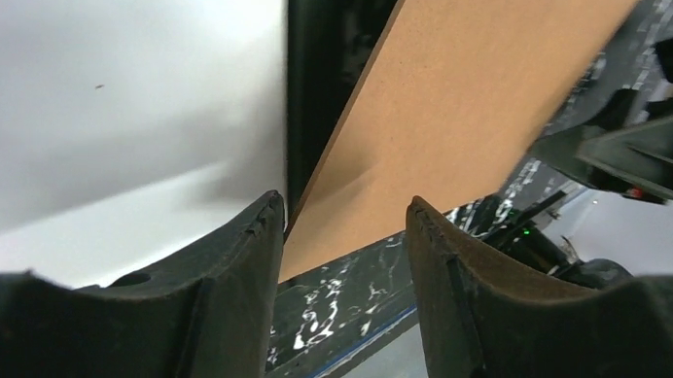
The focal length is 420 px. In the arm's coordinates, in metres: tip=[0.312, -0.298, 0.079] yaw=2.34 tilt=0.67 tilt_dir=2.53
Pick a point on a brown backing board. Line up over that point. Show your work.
Brown backing board: pixel (409, 152)
Going straight down, the gripper lands at: (286, 138)
Offset right in the picture ≈ 0.066 m
Offset up in the picture ≈ -0.039 m
Picture right, in the arm's axes = (cos(yaw), sin(yaw)) = (cos(2.34), sin(2.34)) = (-0.696, 0.718)
Picture up, in the arm's axes = (-sin(yaw), cos(yaw)) = (-0.718, -0.696)
Move = offset right × picture right + offset up × picture up = 0.066 × (-0.696, 0.718) + (-0.039) × (-0.718, -0.696) = (-0.018, 0.075) m
New position = tip + move = (0.312, -0.298) + (-0.018, 0.075) = (0.294, -0.223) m
Length of the move = √((-0.018)² + 0.075²) = 0.077 m
Lined up already (within 0.02 m)? 0.077 ≥ 0.02, so no
